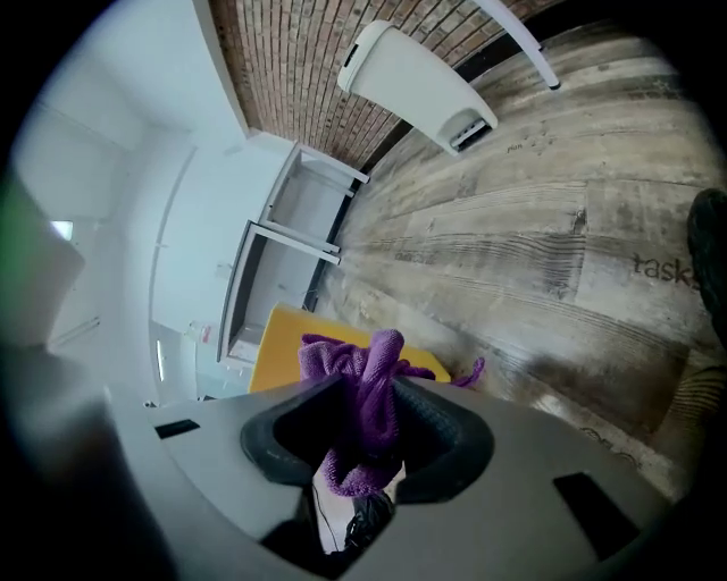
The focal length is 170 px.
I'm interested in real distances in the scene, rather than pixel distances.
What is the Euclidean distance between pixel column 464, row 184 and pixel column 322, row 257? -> roughly 111.2 centimetres
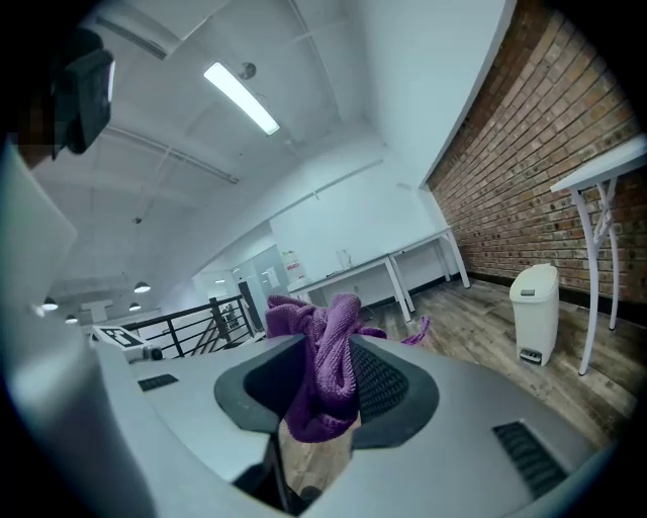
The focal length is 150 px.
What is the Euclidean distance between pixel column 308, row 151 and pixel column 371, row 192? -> roughly 141.5 centimetres
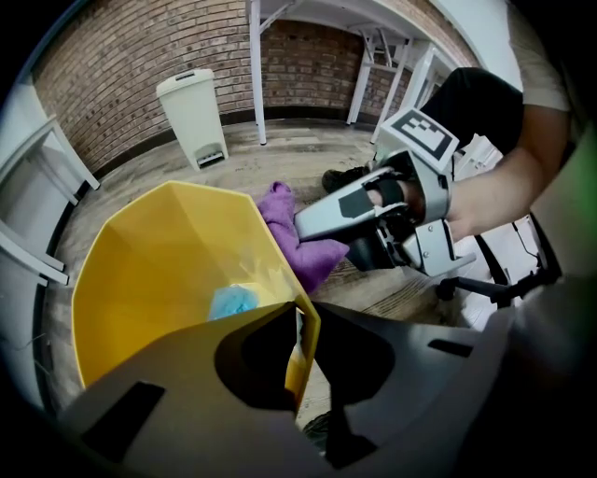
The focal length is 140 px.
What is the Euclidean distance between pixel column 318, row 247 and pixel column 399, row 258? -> roughly 10.3 centimetres
